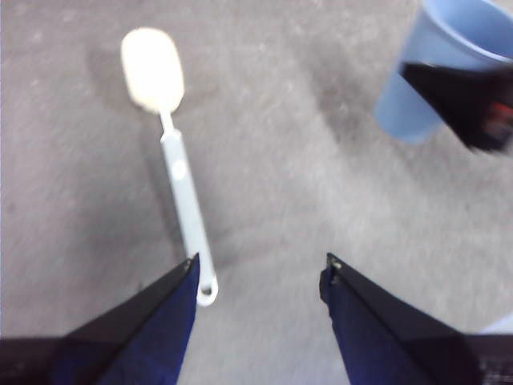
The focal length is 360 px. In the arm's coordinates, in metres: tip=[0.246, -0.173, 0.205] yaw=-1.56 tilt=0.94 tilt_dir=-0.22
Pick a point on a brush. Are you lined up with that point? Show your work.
Brush: pixel (181, 176)
Spot straight below the gripper: (192, 348)
Gap right in the picture ≈ -0.026 m
Gap up in the picture ≈ 0.142 m
Picture right, in the arm's axes = (cos(yaw), sin(yaw)) = (cos(-1.56), sin(-1.56)) = (0.011, -1.000)
Picture up, in the arm's axes = (-sin(yaw), cos(yaw)) = (1.000, 0.011)
Move = gap right · picture right + gap up · picture up = -0.026 · (0.011, -1.000) + 0.142 · (1.000, 0.011) = (0.142, 0.028) m
Goal = tip + move = (0.246, -0.173) + (0.142, 0.028) = (0.388, -0.145) m
Length of the move = √(0.142² + 0.028²) = 0.145 m
Lined up (within 0.02 m)? 0.145 ≥ 0.02, so no
